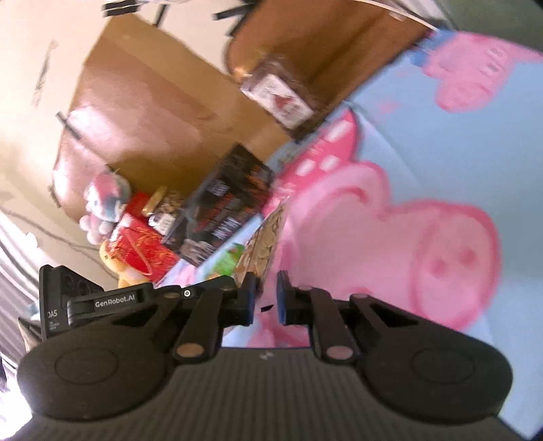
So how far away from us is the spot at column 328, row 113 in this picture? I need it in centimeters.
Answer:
38.3cm
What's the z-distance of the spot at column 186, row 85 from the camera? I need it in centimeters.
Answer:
49.5cm
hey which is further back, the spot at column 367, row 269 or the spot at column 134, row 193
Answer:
the spot at column 134, row 193
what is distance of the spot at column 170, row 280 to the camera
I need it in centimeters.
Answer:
57.8cm
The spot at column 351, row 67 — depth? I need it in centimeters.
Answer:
41.0cm
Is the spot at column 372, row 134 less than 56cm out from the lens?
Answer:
yep
